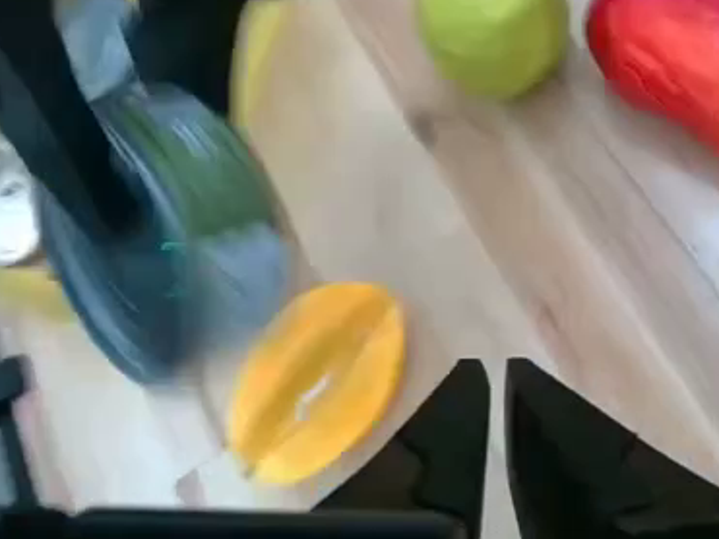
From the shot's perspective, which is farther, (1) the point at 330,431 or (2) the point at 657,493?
(1) the point at 330,431

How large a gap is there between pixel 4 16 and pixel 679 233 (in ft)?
0.846

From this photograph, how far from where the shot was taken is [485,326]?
30.5cm

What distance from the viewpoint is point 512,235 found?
12.14 inches

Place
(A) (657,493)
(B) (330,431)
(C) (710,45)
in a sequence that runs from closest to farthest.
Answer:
(A) (657,493) < (C) (710,45) < (B) (330,431)

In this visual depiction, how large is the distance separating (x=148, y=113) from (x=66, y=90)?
0.81 inches

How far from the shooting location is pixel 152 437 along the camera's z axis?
38.6 centimetres

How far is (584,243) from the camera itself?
0.955 ft

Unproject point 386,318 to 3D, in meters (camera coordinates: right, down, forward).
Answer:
(0.013, 0.022, 0.278)

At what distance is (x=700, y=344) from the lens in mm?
259

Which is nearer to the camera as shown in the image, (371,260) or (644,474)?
(644,474)

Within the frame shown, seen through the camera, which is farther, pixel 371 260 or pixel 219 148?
pixel 371 260

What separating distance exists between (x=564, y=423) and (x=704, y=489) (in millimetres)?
20

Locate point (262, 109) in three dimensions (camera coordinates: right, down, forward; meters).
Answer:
(-0.058, -0.099, 0.399)

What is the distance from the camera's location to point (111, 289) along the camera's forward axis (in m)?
0.183

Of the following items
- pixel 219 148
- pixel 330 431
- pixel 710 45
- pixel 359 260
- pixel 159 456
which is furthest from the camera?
pixel 159 456

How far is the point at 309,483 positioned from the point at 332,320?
10.1cm

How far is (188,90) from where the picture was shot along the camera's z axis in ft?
0.662

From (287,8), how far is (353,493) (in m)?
0.394

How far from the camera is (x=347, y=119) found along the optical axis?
1.208ft

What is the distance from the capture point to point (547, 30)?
10.76 inches

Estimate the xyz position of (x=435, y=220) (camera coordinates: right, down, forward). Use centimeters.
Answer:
(4.0, -2.6, 33.0)

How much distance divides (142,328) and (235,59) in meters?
0.087
